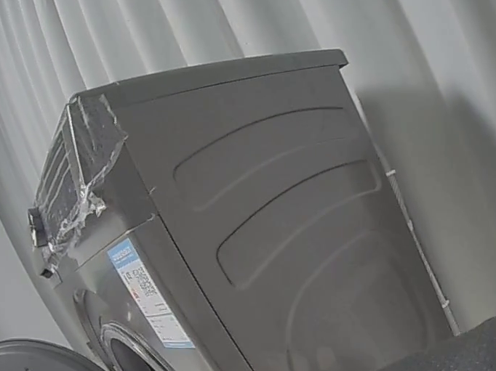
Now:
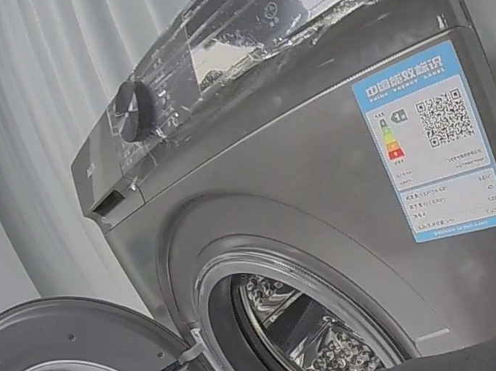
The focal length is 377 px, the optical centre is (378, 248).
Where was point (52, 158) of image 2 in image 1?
hidden
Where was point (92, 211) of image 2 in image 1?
[40, 275]
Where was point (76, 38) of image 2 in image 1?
[55, 85]
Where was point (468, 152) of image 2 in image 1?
[160, 305]
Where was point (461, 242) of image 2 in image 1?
[182, 354]
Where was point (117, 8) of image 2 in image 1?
[83, 65]
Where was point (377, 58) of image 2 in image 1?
[109, 242]
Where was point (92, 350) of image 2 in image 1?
out of view
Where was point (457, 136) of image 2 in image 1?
[153, 295]
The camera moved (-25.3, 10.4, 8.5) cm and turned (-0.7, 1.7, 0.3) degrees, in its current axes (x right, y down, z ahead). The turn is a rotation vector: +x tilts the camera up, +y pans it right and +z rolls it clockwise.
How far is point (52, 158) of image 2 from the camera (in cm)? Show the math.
In image 1: hidden, so can't triangulate
Depth ≈ 159.3 cm
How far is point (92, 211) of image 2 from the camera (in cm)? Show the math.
In image 1: (40, 275)
Lens distortion: too large to triangulate
Depth ≈ 48.3 cm
